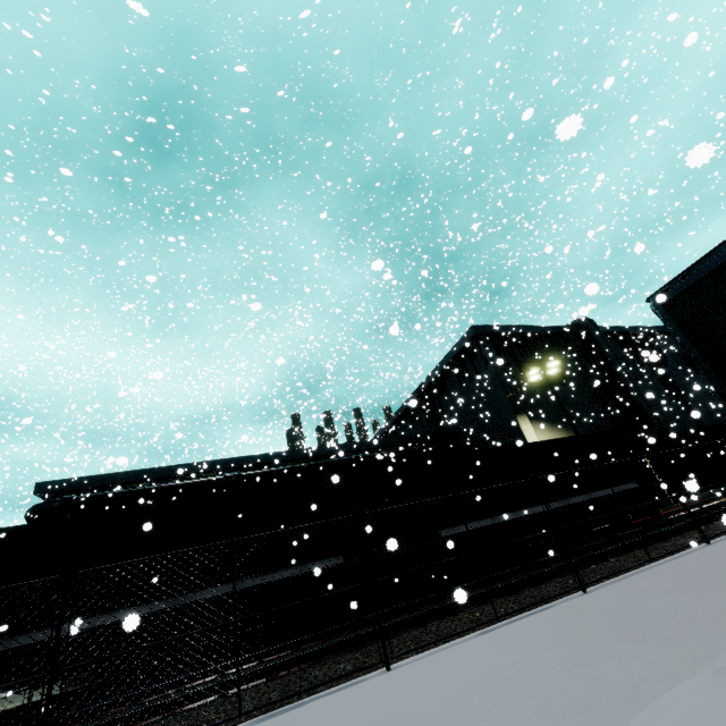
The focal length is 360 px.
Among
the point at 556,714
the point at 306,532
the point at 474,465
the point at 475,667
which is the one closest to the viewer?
the point at 556,714

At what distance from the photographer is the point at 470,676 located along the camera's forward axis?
4145 millimetres

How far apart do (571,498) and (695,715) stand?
1410 cm

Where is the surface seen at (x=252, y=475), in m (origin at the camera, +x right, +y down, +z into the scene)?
(-8.16, 8.33, 26.80)

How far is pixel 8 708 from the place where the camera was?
1226cm

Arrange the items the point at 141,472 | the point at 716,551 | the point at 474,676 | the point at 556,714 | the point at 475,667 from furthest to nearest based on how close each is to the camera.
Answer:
the point at 141,472 → the point at 716,551 → the point at 475,667 → the point at 474,676 → the point at 556,714

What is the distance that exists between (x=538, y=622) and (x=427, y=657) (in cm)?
184

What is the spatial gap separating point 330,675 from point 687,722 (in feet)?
16.0

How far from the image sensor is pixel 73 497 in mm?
22938

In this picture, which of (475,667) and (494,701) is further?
(475,667)

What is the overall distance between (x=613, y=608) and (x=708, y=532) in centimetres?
627

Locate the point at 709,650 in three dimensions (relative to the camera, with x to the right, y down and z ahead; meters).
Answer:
(3.84, 3.18, 4.02)

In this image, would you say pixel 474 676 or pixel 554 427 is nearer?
pixel 474 676

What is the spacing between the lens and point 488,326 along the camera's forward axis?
29.5m

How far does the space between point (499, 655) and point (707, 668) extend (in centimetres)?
262

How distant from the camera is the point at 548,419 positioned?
27.4 metres

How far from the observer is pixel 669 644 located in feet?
14.8

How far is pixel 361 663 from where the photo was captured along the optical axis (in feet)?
18.7

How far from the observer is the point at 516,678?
386 centimetres

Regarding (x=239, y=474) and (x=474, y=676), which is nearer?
(x=474, y=676)

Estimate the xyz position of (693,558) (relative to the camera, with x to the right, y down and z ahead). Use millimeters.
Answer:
(7035, 4163, 7723)

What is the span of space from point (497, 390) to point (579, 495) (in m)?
13.4

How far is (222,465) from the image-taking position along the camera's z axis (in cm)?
2717
